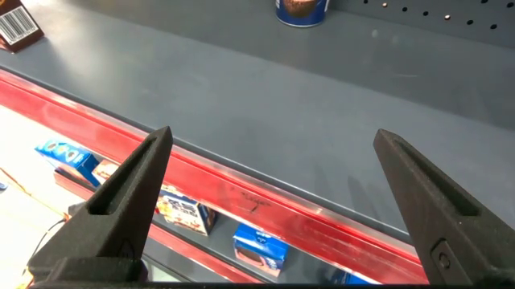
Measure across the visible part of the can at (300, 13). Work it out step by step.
Physical size ≈ 6.4 cm
Edge pixels: (277, 13), (325, 13)
Size in pixels = 325 - 277 = 48 px
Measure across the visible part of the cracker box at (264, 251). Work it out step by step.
Physical size ≈ 9.2 cm
Edge pixels: (233, 237), (284, 261)
Size in pixels = √((284 - 233)² + (261 - 237)²) = 56 px
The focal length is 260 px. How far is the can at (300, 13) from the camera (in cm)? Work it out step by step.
Distance = focal length × physical size / size in pixels = 260 × 6.4 / 48 = 34.7 cm
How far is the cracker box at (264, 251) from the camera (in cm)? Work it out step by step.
Distance = focal length × physical size / size in pixels = 260 × 9.2 / 56 = 42.7 cm
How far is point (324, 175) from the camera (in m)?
0.201
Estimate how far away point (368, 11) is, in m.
0.364
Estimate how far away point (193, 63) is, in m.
0.290
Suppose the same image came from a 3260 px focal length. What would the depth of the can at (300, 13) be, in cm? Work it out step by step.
Distance = focal length × physical size / size in pixels = 3260 × 6.4 / 48 = 434.7 cm
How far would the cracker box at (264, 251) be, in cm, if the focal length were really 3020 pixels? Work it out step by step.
Distance = focal length × physical size / size in pixels = 3020 × 9.2 / 56 = 496.1 cm
